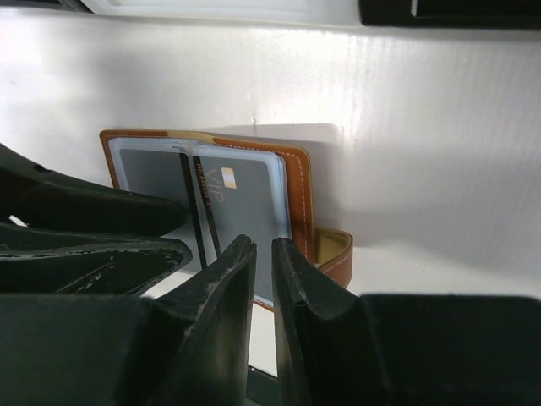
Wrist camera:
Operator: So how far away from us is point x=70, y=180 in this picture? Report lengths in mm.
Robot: ~184 millimetres
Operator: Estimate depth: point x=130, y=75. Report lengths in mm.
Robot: ~197 millimetres
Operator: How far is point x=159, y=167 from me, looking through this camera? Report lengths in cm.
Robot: ~20.1 centimetres
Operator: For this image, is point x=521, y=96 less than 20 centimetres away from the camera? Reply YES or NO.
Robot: YES
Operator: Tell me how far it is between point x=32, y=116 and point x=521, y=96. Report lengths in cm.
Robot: ~31.2 centimetres
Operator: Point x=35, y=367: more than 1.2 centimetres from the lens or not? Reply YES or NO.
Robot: YES
